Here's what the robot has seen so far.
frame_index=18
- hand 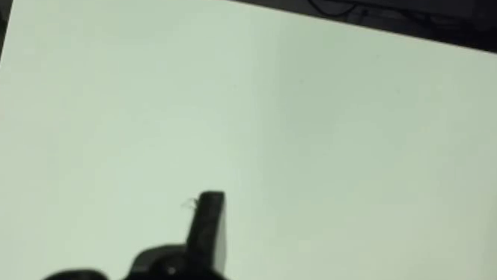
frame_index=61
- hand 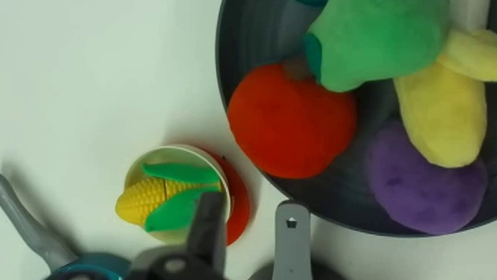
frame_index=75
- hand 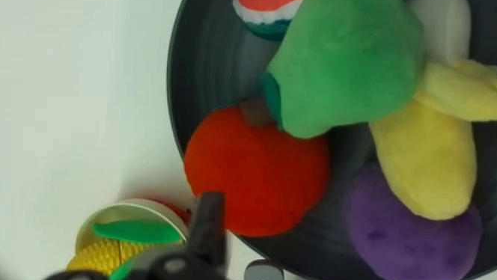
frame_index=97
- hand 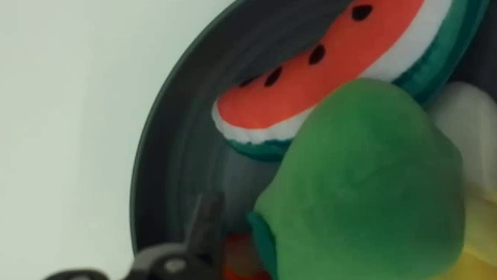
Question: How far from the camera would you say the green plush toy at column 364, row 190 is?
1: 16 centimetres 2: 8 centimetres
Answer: 1: 16 centimetres

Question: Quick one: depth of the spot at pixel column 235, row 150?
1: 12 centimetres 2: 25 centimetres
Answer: 2: 25 centimetres

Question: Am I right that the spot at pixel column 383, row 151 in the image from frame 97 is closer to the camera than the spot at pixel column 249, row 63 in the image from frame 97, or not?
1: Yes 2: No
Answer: 1: Yes

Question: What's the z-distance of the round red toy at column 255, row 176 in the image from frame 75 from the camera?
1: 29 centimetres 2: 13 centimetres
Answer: 1: 29 centimetres

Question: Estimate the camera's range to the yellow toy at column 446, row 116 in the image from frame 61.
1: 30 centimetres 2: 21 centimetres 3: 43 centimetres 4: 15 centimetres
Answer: 1: 30 centimetres

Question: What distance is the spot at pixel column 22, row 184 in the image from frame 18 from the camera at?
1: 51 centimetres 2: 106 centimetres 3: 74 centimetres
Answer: 1: 51 centimetres

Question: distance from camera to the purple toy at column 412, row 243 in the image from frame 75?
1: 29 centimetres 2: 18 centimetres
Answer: 1: 29 centimetres

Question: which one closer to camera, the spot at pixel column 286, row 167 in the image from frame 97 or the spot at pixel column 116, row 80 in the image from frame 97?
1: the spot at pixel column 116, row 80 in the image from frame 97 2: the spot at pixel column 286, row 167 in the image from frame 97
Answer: 2: the spot at pixel column 286, row 167 in the image from frame 97

